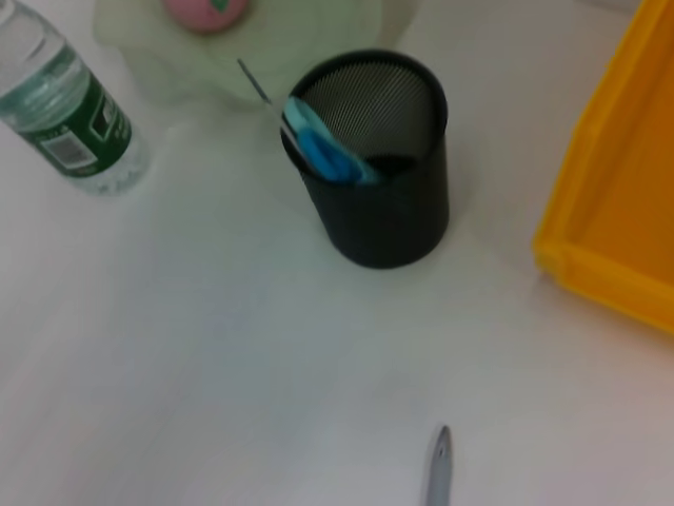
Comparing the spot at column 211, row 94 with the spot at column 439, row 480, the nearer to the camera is the spot at column 439, row 480.
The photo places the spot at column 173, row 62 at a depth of 44.8 cm.
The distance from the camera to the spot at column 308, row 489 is 34.1 cm.
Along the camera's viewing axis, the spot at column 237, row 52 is 48.1 cm out.
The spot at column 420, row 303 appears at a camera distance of 37.4 cm.
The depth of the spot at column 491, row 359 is 35.3 cm.
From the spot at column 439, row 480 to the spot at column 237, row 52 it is 33.4 cm.
